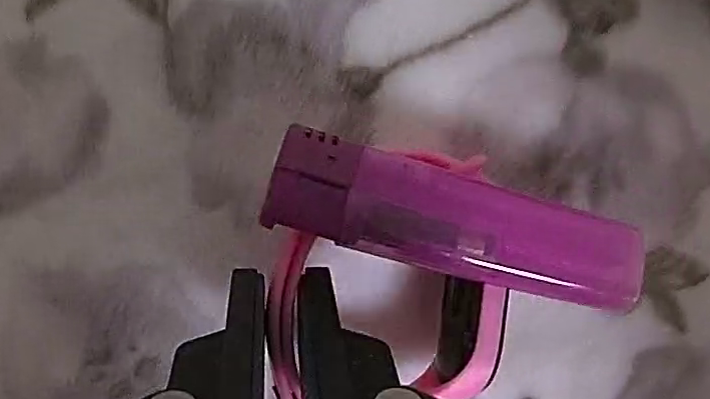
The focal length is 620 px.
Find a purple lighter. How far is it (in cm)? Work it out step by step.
Position in the image: (348, 193)
Endpoints: (444, 274), (471, 177)
Size in pixels = √((471 - 444)² + (274 - 177)²) = 101 px
Physical size ≈ 1.9 cm
Distance = focal length × physical size / size in pixels = 620 × 1.9 / 101 = 11.7 cm
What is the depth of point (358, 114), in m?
0.14
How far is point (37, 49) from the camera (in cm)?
14.9
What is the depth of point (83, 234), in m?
0.14
